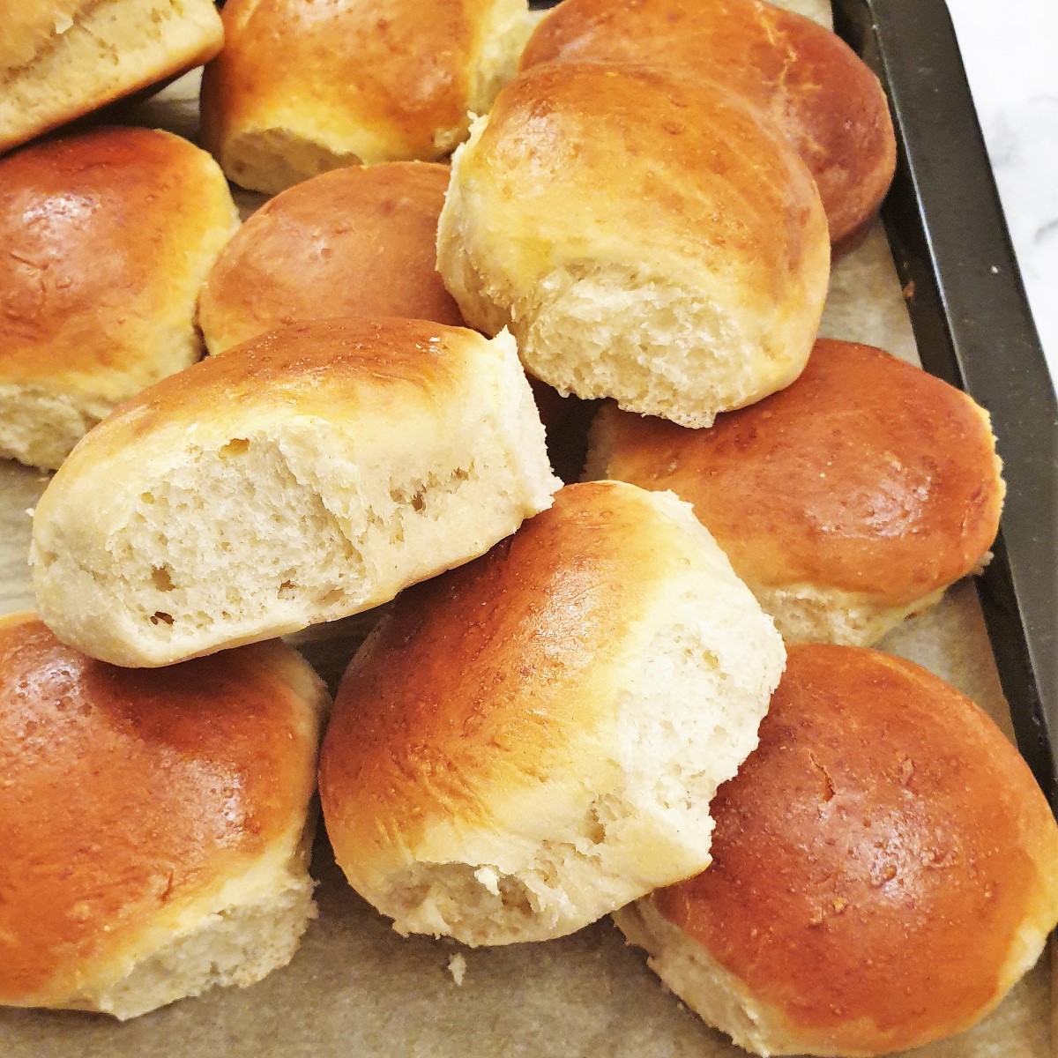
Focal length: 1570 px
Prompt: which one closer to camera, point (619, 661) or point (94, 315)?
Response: Point (619, 661).

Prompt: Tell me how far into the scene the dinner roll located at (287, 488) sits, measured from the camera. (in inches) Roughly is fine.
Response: 10 inches.

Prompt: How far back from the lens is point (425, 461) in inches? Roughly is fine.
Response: 11 inches.

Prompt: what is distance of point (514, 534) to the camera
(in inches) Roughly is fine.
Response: 12 inches.

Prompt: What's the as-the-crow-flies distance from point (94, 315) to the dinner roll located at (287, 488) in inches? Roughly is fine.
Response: 4 inches.

